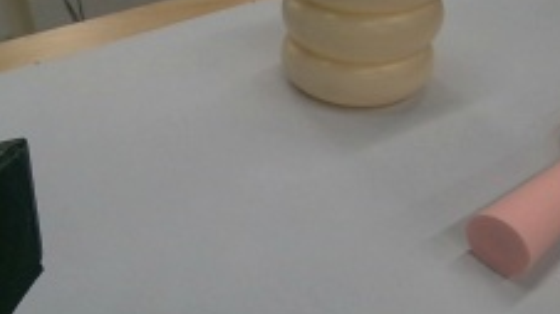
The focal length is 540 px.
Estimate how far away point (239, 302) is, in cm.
23.5
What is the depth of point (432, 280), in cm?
24.1
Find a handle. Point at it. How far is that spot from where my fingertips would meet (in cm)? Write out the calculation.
Where the fingertips would meet: at (293, 158), depth ≈ 11.2 cm
Handle: at (521, 226), depth ≈ 22.6 cm
Ahead = object depth − fingertip depth = 22.6 − 11.2 = 11.4 cm
Right of the fingertips ≈ 10.6 cm
Down from the fingertips ≈ 3.1 cm
Total distance = √(ahead² + right² + down²) = √(11.4² + 10.6² + 3.1²) = 15.9 cm
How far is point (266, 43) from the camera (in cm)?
43.3
